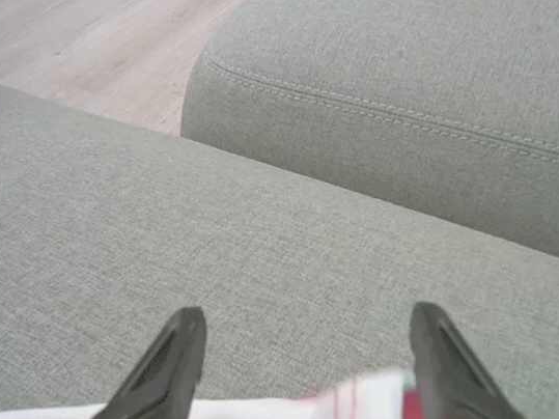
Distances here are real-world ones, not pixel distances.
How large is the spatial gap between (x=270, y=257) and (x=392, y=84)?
20.7cm

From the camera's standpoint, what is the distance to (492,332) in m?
0.177

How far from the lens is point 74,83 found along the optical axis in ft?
3.651

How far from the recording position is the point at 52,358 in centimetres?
17.7

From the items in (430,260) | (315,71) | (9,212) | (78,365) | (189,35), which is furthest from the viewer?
(189,35)

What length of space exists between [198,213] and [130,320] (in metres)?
0.068

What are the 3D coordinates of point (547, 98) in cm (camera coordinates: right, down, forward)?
(17.2, -7.2, 33.3)

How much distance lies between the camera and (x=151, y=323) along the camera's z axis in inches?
7.32

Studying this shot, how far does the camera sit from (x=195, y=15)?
1313mm

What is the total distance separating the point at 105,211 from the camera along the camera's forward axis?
0.800ft

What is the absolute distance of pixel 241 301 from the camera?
19.3cm

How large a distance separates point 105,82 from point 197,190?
93.8cm

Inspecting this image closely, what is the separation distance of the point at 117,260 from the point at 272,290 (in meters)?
0.068

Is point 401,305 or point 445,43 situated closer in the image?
point 401,305

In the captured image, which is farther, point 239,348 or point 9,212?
point 9,212

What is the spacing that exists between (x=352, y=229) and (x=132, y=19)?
4.093ft

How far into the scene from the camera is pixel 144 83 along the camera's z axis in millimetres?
1092

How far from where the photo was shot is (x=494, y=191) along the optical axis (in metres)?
0.335

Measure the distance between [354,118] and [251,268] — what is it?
7.86 inches

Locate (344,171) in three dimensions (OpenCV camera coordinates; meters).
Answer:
(0.048, -0.027, 0.382)

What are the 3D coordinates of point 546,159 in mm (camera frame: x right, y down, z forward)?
(167, -32, 320)

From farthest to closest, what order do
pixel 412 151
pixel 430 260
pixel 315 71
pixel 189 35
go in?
1. pixel 189 35
2. pixel 315 71
3. pixel 412 151
4. pixel 430 260

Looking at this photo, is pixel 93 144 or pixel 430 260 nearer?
pixel 430 260
